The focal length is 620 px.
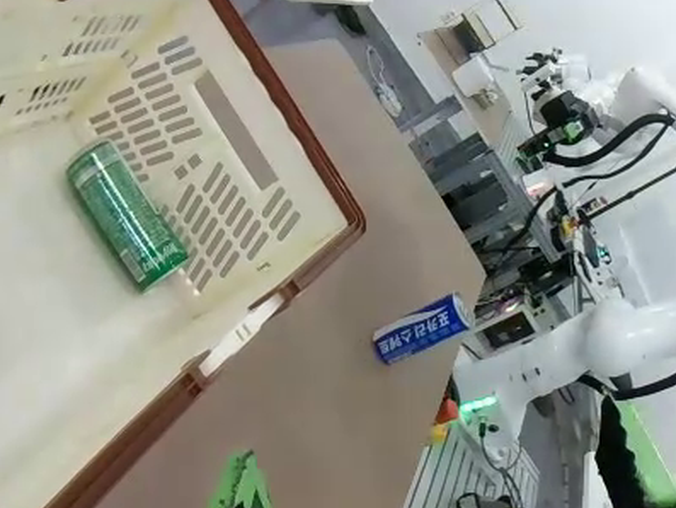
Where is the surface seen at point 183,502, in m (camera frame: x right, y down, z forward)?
(-0.131, 0.201, 0.469)

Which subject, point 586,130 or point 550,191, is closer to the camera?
point 586,130

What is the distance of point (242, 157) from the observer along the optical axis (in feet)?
1.65

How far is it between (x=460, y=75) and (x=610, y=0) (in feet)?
6.48

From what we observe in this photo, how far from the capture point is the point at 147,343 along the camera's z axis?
51.1 cm

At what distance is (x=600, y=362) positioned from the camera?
1.03 metres

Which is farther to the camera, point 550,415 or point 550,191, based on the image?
point 550,415

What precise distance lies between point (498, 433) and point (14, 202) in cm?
102.8

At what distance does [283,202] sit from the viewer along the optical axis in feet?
1.64

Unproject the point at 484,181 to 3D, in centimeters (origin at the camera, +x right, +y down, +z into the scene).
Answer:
(72.4, -36.5, 300.2)

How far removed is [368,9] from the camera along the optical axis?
440.1cm

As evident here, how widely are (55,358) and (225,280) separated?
0.17 metres

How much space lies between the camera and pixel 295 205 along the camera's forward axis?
49.7 cm

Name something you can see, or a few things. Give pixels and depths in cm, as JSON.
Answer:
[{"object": "basket", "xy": [286, 99], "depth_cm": 47.5}, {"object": "green can", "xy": [125, 215], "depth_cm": 50.8}]

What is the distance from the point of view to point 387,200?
41.57 inches

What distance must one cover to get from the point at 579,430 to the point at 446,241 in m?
3.55

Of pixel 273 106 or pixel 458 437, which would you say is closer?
pixel 273 106

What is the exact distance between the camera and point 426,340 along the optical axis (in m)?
0.78
